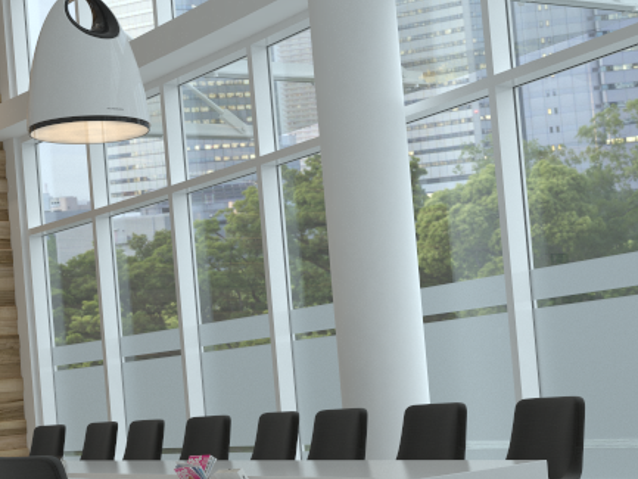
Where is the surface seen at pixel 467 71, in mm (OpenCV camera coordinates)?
(1118, -1253, 9850)

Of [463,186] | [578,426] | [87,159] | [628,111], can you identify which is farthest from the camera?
[87,159]

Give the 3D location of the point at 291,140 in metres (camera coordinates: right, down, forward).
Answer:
(-0.24, -0.87, 11.83)

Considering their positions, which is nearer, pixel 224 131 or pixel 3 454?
pixel 224 131

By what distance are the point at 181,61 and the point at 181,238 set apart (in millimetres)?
1734

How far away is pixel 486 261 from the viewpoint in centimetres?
968

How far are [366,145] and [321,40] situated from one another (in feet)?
2.84

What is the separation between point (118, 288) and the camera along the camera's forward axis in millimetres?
14398

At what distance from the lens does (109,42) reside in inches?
378

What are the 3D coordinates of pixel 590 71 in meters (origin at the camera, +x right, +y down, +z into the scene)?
(1.82, -1.13, 8.77)

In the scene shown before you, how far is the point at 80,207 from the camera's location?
15033mm

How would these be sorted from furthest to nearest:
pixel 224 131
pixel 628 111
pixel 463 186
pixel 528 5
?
1. pixel 224 131
2. pixel 463 186
3. pixel 528 5
4. pixel 628 111

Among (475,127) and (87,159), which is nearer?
(475,127)

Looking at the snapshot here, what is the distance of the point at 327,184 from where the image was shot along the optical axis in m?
9.78

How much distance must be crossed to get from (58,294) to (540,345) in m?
7.76

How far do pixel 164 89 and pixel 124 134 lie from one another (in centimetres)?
342

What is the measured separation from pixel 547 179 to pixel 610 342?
4.19 feet

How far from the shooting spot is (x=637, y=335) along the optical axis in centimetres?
840

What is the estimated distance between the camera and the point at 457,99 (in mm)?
9720

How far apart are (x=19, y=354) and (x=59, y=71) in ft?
22.8

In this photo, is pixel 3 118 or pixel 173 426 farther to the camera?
pixel 3 118

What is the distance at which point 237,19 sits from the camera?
11.5 meters

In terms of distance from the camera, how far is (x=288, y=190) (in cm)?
1188
